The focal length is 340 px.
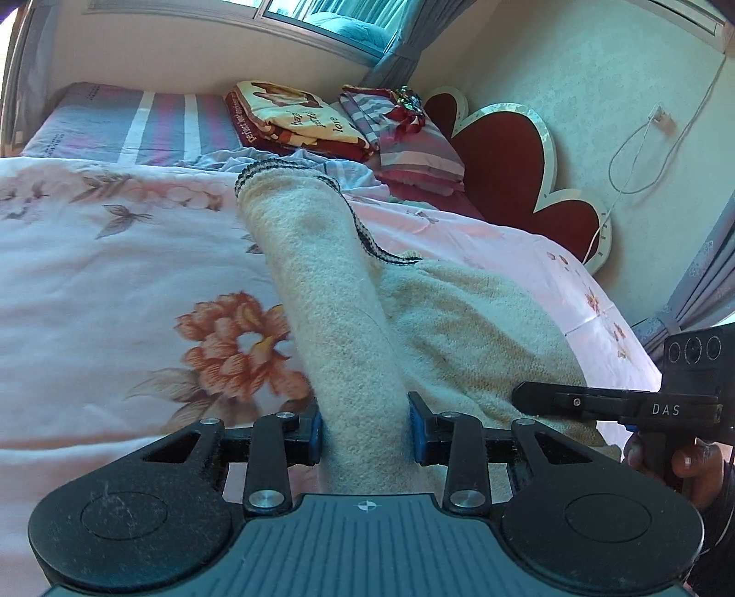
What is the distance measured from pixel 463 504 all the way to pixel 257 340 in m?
0.218

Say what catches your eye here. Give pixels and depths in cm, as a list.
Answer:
- red heart-shaped headboard (515,160): 146.7 cm
- cream knitted garment (330,294): 14.8 cm
- pink floral bedspread (115,276): 21.0 cm

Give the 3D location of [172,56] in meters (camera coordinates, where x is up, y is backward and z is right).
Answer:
(1.215, -1.047, -0.907)

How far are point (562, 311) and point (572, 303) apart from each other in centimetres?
9.9

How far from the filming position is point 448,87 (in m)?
1.719

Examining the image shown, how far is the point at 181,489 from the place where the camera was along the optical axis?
0.060 m

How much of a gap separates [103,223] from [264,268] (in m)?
0.166

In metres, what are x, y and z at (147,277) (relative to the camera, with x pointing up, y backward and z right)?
(0.032, -0.230, -0.174)

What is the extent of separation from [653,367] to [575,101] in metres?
1.300

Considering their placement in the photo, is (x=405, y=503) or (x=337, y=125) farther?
(x=337, y=125)

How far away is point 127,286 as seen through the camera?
210mm

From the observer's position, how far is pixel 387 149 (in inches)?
51.83

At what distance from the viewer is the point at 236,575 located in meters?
0.044

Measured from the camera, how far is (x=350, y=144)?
124.3cm

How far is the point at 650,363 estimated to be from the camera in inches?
30.62

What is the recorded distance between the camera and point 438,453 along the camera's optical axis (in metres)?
0.099

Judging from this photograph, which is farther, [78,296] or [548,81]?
[548,81]
